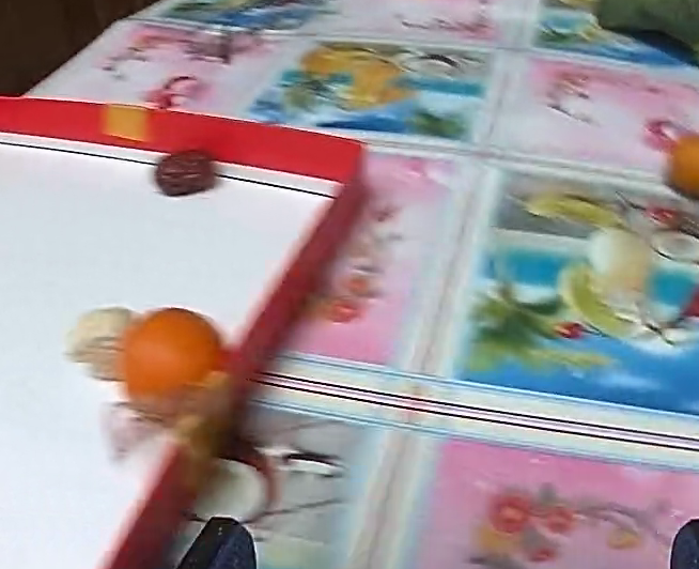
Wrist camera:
whether the spot at pixel [332, 524] is farther from the viewer than the spot at pixel [476, 362]
No
Can you tell if the spot at pixel [61, 216] is more than 50 centimetres away from the camera?
No
Next, the distance between the spot at pixel [61, 216] and the spot at pixel [657, 498]. (in centimeters) Leave out the unit.
26.1
From where this photo was taken, how far away is the spot at pixel [239, 114]? (in centimeters) Leave out the unit.
35.5
